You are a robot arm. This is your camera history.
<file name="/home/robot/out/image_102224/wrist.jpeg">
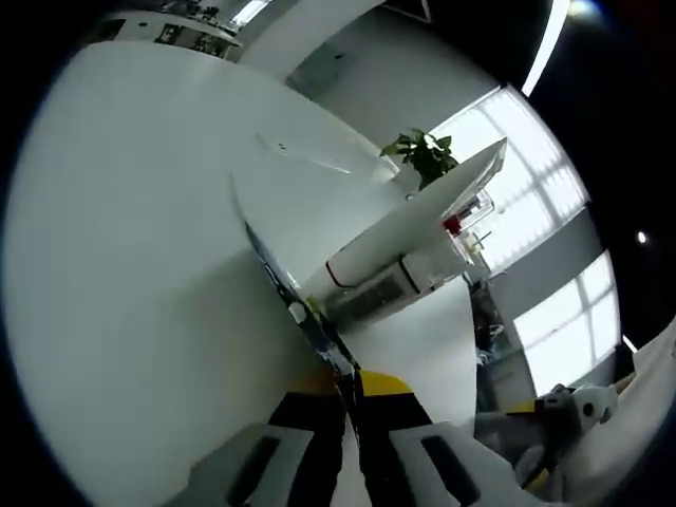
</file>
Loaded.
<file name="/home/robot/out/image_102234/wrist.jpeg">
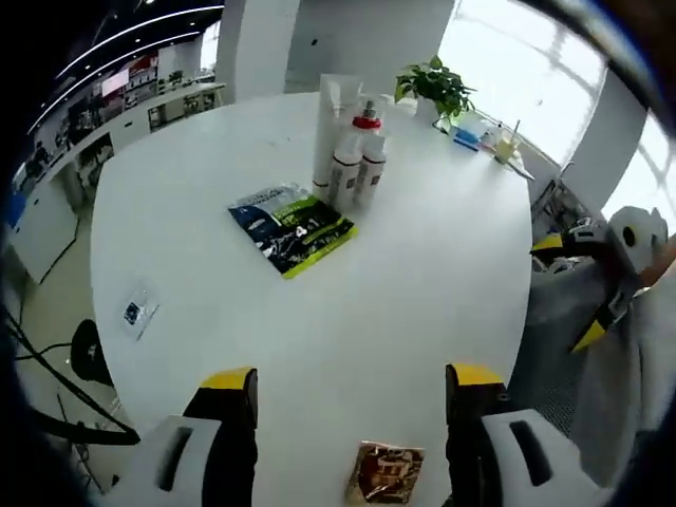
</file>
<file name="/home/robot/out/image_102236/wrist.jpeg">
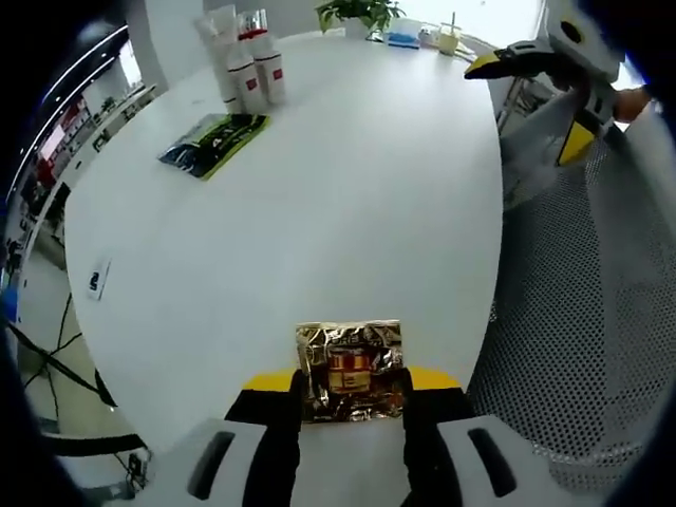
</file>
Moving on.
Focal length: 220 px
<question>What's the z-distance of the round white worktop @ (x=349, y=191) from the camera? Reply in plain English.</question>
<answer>Around 16.4 cm.</answer>
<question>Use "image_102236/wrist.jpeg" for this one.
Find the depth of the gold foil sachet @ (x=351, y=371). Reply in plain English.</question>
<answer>I'd say 10.6 cm.</answer>
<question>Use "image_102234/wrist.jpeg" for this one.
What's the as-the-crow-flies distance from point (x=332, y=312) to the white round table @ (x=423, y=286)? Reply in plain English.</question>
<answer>Estimated: 11.1 cm.</answer>
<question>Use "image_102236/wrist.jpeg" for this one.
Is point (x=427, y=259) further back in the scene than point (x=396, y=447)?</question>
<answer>Yes</answer>
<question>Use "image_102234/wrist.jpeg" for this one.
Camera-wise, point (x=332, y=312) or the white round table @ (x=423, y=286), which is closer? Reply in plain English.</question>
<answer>Point (x=332, y=312), I think.</answer>
